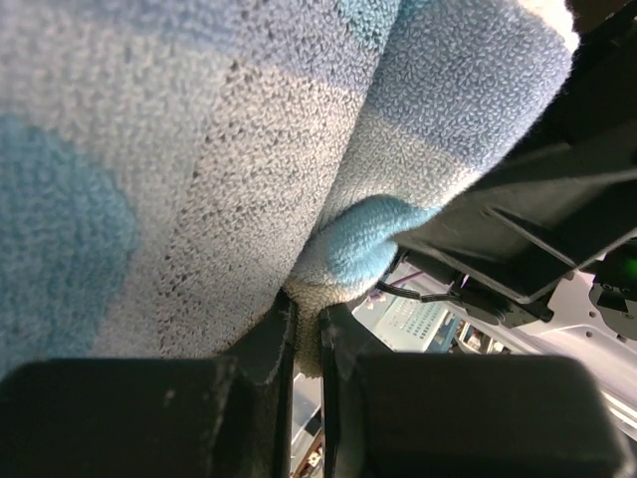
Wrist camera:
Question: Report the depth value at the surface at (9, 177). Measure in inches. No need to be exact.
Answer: Somewhere near 2 in.

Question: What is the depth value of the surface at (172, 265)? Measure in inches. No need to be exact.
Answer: It's 3 in away.

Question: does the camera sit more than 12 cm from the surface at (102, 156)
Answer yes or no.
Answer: no

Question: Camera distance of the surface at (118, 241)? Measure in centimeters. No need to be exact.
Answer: Looks like 7 cm.

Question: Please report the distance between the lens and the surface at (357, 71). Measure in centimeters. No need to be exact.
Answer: Depth: 9 cm.

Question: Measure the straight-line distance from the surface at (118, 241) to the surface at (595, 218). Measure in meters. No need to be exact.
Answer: 0.16 m

